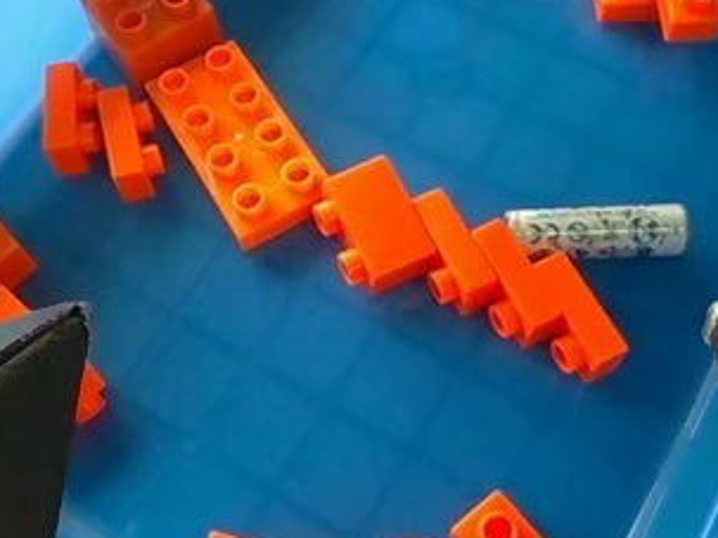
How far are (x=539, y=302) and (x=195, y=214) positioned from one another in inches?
3.64

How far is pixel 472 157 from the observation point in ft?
0.816

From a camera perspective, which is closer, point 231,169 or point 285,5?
point 231,169

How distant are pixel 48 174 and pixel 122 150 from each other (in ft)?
0.090

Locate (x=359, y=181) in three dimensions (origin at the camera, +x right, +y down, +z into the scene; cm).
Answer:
(0.0, -2.2, 23.2)

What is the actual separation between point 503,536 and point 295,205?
9.5cm

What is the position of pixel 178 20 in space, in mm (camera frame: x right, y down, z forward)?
(-49, -68, 254)

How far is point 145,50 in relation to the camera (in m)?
0.253

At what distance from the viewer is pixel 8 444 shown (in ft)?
0.249

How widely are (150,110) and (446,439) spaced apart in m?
0.122

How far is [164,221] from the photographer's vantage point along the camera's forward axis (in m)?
0.247

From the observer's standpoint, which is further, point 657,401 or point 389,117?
point 389,117

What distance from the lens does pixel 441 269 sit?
0.755 ft

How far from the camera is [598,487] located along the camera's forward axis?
0.689 ft

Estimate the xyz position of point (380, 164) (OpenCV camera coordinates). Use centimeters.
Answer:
(0.5, -2.6, 23.3)

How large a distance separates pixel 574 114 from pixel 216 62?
0.317 feet

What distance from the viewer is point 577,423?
217 mm

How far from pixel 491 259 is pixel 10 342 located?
0.501 ft

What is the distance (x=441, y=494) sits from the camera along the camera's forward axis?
0.699 feet

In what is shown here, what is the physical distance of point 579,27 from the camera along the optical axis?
0.265 meters
